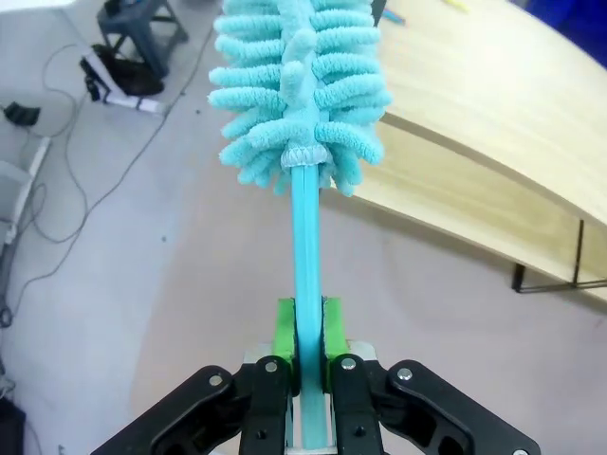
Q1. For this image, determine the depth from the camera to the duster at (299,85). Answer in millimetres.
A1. Its depth is about 110 millimetres.

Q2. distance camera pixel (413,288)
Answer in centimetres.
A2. Somewhere near 54.0 centimetres.

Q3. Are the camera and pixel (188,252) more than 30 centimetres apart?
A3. Yes.

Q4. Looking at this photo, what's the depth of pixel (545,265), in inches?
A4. Maybe 15.4 inches.

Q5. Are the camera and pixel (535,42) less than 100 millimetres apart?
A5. No.

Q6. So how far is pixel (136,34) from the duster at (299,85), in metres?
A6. Just about 1.529 metres.

